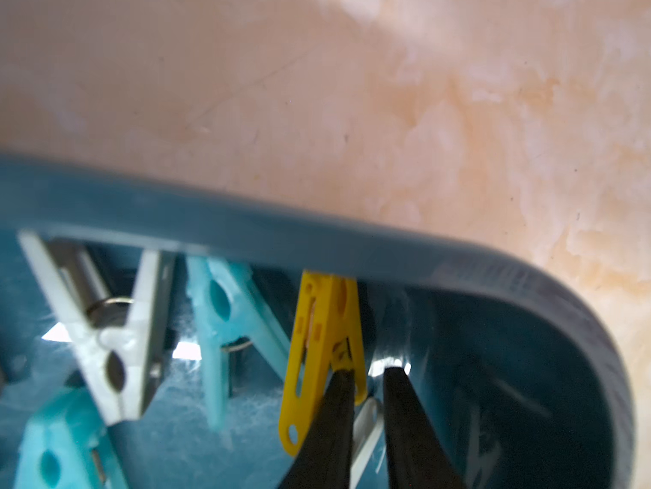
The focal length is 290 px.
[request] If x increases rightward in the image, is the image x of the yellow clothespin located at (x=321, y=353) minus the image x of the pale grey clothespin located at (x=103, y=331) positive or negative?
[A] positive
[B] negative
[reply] A
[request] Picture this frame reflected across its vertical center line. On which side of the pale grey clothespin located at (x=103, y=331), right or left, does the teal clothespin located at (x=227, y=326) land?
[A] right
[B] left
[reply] B
